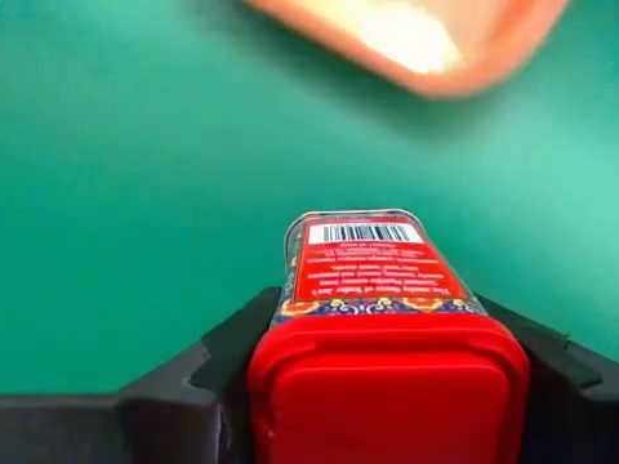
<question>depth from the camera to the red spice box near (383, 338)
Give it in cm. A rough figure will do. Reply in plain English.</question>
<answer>From the viewpoint of this photo, the red spice box near (383, 338) is 6 cm away.</answer>
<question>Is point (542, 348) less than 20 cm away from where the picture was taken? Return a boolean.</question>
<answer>true</answer>
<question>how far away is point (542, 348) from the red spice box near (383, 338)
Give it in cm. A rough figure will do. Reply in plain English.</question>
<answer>The red spice box near (383, 338) and point (542, 348) sit about 3 cm from each other.</answer>
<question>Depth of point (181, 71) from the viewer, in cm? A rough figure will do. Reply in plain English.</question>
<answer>Seen from the camera, point (181, 71) lies at a depth of 25 cm.</answer>
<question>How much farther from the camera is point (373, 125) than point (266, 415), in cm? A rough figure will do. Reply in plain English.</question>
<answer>Measured from the camera, point (373, 125) sits behind point (266, 415) by 16 cm.</answer>
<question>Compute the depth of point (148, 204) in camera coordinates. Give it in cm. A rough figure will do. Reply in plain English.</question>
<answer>The distance between the camera and point (148, 204) comes out to 26 cm.</answer>
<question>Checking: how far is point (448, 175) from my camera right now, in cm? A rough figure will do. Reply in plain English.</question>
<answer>From where the picture was taken, point (448, 175) is about 22 cm away.</answer>
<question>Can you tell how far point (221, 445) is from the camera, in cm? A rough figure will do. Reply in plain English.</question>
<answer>The range from the camera to point (221, 445) is 6 cm.</answer>
